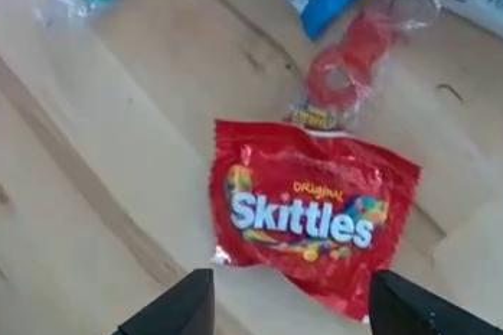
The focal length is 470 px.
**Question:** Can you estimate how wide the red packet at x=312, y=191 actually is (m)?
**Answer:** 0.055 meters

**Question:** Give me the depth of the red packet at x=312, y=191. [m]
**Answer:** 0.180 meters

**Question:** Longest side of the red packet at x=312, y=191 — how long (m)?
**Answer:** 0.078 meters

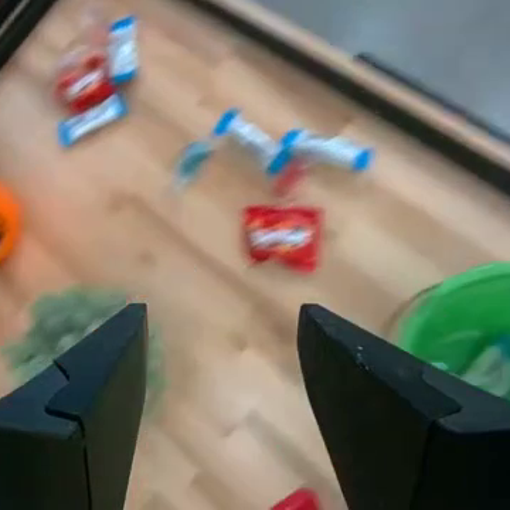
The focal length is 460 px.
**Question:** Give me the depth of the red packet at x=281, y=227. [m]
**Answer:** 0.481 meters

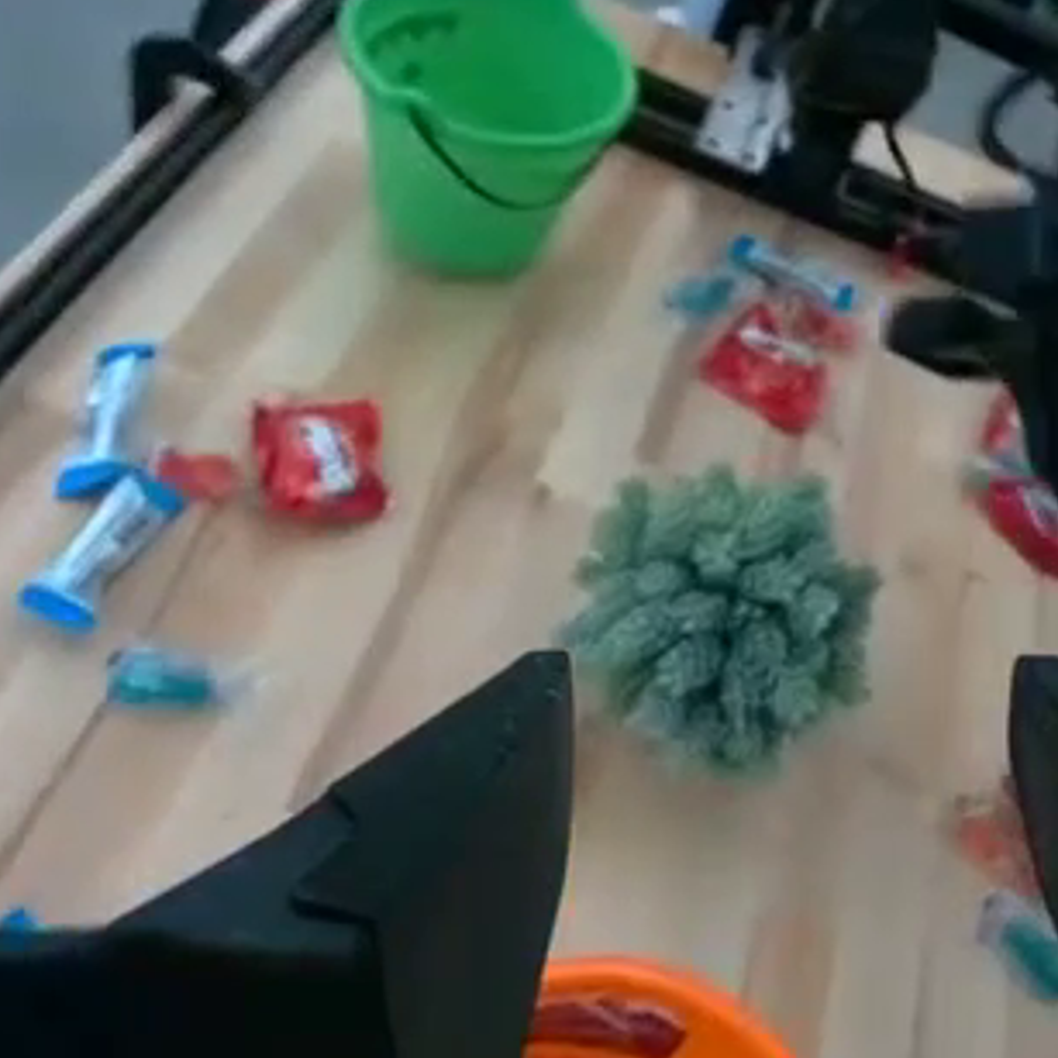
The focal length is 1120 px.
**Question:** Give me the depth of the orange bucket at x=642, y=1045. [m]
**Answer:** 0.396 meters

